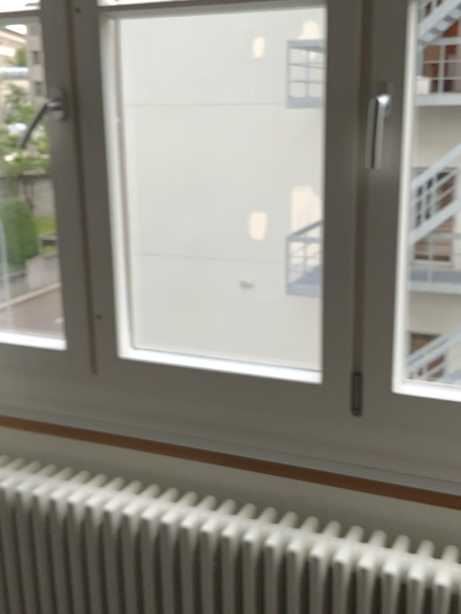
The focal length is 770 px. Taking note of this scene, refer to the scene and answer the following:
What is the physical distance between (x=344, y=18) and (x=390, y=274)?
46 centimetres

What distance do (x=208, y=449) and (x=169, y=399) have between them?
0.47 ft

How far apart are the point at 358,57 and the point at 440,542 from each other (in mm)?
927

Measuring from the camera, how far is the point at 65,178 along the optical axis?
167cm

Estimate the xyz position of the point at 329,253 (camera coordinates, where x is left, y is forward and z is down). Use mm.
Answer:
(-195, 1501, -105)

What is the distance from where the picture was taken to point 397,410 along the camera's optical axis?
4.91 feet

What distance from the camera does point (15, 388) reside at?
6.27ft

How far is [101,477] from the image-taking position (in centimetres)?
177

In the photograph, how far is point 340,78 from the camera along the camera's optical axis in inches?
53.7

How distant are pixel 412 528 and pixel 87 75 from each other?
1.12m

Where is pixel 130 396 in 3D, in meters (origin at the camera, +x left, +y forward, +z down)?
(0.23, 1.77, 0.20)

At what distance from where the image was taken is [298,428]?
161 cm

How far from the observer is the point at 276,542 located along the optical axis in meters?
1.50

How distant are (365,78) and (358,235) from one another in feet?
0.93

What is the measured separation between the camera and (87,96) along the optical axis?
5.24 ft

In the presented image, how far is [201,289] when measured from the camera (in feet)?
12.2

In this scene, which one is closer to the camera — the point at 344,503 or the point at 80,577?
the point at 344,503

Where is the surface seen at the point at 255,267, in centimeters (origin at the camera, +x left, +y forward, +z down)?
(-12, 365, -19)

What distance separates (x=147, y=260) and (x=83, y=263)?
78.1 inches
